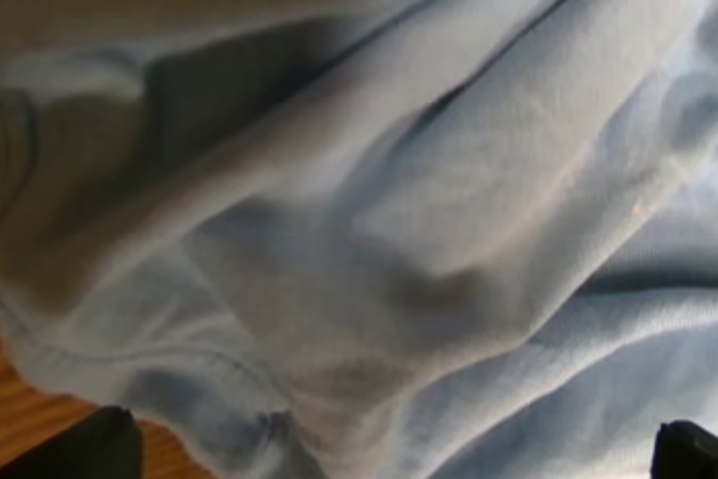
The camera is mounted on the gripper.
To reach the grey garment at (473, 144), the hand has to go right.
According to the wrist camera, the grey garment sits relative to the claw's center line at 2 cm up.
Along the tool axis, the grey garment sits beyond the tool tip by 7 cm.
